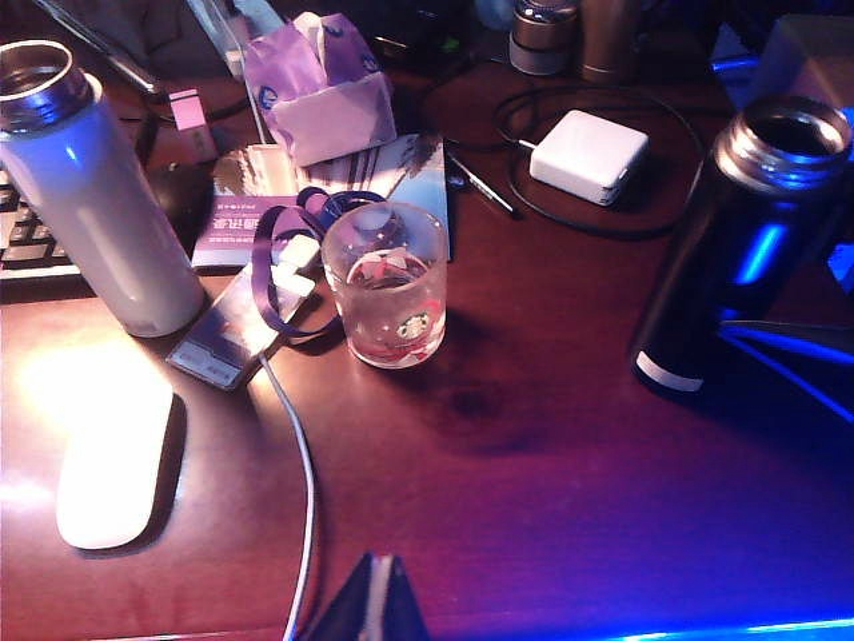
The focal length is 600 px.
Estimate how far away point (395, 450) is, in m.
0.39
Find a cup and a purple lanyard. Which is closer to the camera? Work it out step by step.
Cup: pixel (383, 253), depth ≈ 38.6 cm
Purple lanyard: pixel (318, 217), depth ≈ 49.6 cm
Compare the depths: 38.6 < 49.6
Closer: cup
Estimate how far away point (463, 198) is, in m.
0.53
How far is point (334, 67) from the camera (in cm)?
50.0
